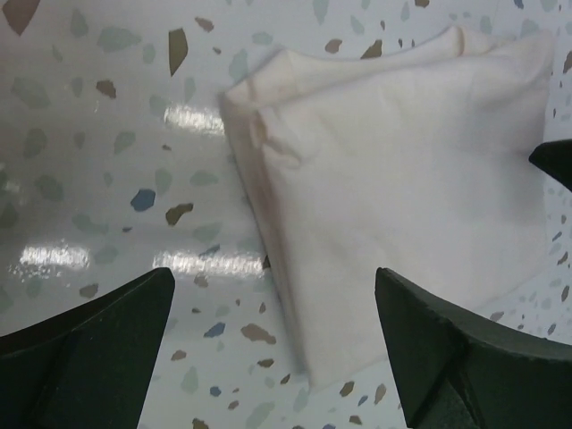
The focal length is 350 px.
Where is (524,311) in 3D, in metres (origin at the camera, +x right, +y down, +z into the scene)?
(0.258, 0.104, 0.383)

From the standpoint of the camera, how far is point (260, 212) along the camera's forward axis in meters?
0.238

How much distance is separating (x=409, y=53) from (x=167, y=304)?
0.801 ft

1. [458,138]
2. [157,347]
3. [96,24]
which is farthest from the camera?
[458,138]

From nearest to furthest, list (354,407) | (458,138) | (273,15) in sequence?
1. (273,15)
2. (458,138)
3. (354,407)

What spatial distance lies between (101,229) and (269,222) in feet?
0.338

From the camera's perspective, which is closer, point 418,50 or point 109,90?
point 109,90

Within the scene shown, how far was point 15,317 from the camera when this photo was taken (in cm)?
19.7

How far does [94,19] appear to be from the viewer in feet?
0.605

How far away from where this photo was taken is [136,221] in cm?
21.2

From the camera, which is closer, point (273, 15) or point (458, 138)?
point (273, 15)

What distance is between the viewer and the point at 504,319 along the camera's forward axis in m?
0.372

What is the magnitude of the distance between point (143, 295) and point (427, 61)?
0.264m

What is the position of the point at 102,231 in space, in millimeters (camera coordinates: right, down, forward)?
(-113, 8, 206)

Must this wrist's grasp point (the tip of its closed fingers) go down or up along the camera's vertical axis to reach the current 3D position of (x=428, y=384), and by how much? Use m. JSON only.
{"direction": "down", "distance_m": 0.021}

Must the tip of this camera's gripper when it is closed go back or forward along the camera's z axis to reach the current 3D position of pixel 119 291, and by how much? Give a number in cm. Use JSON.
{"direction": "back", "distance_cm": 3.7}

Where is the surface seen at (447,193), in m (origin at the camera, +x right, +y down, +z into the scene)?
(0.129, -0.020, 0.289)

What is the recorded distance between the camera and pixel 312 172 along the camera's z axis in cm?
22.5

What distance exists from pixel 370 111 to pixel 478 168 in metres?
0.125

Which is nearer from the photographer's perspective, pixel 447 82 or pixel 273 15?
pixel 273 15

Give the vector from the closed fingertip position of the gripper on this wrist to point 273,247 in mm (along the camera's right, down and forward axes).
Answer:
(-5, -4, 95)

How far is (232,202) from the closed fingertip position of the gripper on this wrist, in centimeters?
9.7

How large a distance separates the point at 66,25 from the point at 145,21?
0.128 ft

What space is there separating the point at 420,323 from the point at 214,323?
7.02 inches

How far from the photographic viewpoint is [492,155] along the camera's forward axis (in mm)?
301

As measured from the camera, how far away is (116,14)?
188 mm

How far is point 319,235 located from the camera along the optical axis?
24.2 cm
